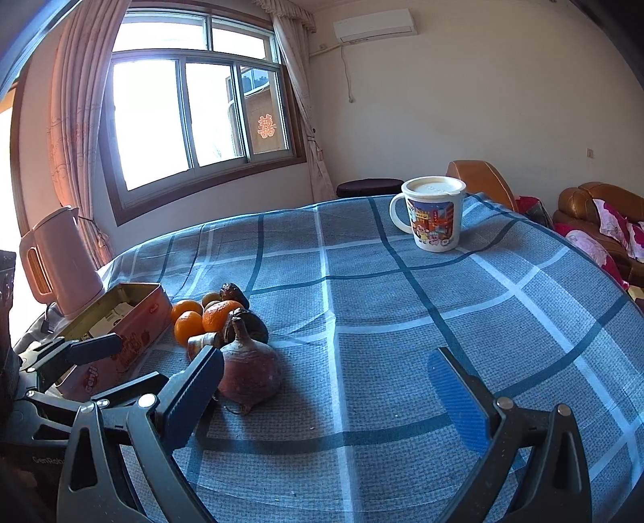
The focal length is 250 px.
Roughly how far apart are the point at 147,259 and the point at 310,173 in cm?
216.5

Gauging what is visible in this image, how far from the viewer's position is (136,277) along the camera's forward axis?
0.407 metres

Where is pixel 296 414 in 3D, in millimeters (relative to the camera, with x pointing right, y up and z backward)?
(-20, -96, -153)

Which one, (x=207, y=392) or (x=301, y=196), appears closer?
(x=207, y=392)

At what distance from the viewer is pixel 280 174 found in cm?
197.9

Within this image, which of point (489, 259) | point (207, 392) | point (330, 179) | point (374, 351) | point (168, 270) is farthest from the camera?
point (330, 179)

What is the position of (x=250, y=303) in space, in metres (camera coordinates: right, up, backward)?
(-0.091, -0.032, -0.293)

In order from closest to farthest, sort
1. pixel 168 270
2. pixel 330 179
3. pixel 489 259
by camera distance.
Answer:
pixel 489 259 < pixel 168 270 < pixel 330 179

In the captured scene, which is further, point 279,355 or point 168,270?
point 168,270

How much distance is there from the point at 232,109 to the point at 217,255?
1.753 meters

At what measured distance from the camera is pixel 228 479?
0.353 ft

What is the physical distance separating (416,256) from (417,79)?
231.6 cm

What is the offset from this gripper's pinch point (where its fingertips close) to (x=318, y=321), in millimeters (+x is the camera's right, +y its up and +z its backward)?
(-7, -6, -110)

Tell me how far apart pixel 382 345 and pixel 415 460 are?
107 millimetres

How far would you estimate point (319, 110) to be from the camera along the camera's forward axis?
7.155ft

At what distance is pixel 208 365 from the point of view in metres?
0.094

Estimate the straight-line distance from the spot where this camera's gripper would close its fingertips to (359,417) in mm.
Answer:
60

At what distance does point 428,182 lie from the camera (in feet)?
1.150

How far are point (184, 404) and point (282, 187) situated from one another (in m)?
2.150

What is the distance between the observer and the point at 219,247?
0.426 m

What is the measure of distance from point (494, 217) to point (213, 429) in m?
0.438

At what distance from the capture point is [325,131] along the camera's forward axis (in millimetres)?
2277

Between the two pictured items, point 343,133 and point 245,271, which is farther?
point 343,133

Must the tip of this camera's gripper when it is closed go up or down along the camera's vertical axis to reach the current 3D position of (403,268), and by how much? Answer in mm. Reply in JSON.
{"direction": "up", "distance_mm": 47}

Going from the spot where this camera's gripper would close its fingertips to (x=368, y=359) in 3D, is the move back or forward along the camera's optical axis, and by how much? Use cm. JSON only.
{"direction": "forward", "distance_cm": 6.0}

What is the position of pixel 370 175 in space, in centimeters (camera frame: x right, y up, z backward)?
(46.7, 103.4, -232.8)

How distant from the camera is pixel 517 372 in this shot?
0.139m
